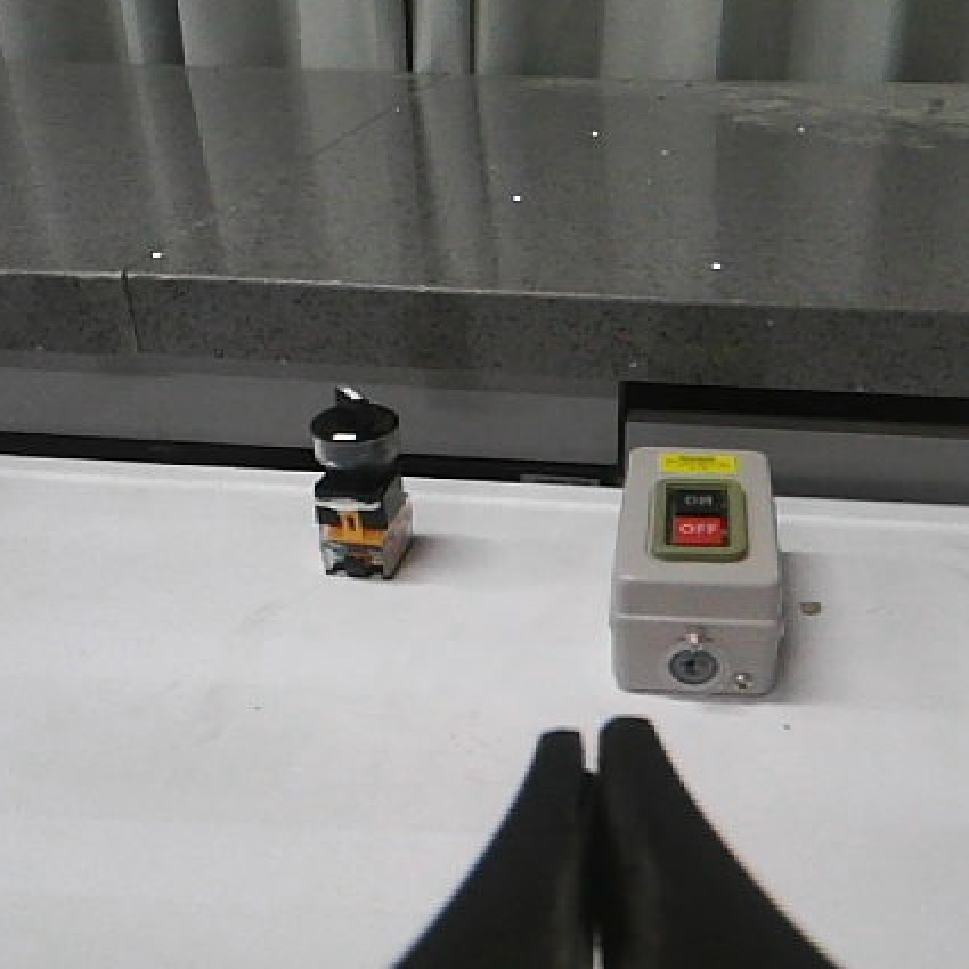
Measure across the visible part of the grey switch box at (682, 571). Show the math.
Actual size ≈ 5.6 cm
Edge pixels: (614, 571), (780, 571)
Size in pixels = 780 - 614 = 166 px
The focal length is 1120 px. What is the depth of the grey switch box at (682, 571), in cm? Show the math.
Depth = focal length · actual size / size in pixels = 1120 · 5.6 / 166 = 37.8 cm
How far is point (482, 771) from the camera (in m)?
0.363
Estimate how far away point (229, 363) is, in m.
0.521
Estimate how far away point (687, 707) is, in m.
0.390
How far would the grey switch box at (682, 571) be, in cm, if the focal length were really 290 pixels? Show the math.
Depth = focal length · actual size / size in pixels = 290 · 5.6 / 166 = 9.8 cm
